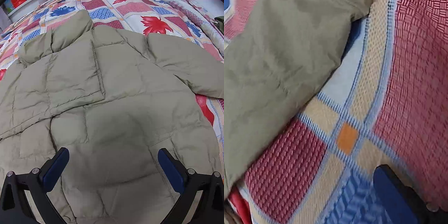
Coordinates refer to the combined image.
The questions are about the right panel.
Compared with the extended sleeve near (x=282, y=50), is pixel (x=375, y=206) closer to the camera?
yep
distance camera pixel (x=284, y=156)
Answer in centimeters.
around 16.1 centimeters
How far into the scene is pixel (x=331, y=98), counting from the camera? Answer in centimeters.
around 15.0 centimeters
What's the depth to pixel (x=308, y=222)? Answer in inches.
around 5.7 inches
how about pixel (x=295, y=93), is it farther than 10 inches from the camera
nope
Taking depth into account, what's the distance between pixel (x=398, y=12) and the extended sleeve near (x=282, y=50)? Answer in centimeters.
around 10.9 centimeters
